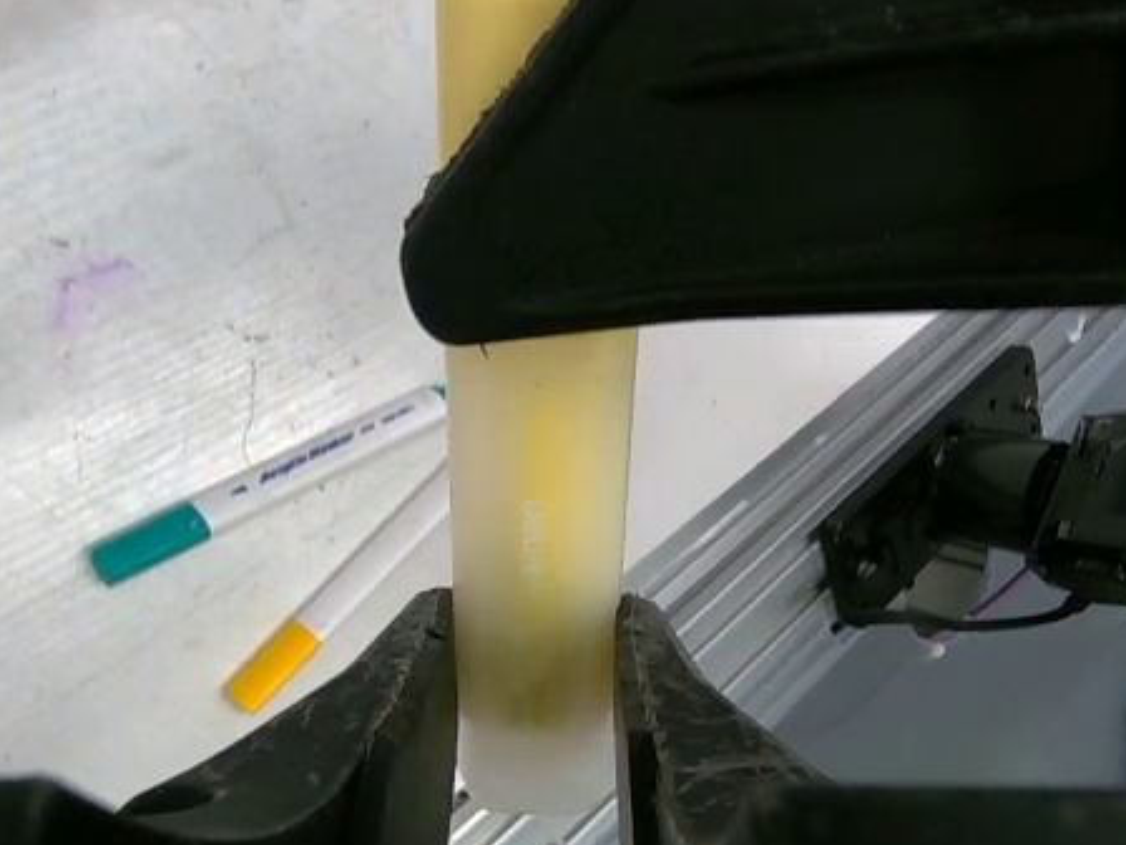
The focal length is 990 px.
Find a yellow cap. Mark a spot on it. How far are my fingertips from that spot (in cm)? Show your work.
Where the fingertips would meet: at (541, 621), depth ≈ 14.9 cm
Yellow cap: at (285, 652), depth ≈ 30.8 cm
Ahead = object depth − fingertip depth = 30.8 − 14.9 = 15.9 cm
Right of the fingertips ≈ -8.6 cm
Down from the fingertips ≈ 2.8 cm
Total distance = √(ahead² + right² + down²) = √(15.9² + (-8.6)² + 2.8²) = 18.3 cm
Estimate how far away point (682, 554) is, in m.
0.432
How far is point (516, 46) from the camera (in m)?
0.101
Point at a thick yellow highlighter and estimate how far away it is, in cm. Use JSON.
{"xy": [541, 411], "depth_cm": 11.8}
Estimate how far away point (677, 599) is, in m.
0.438
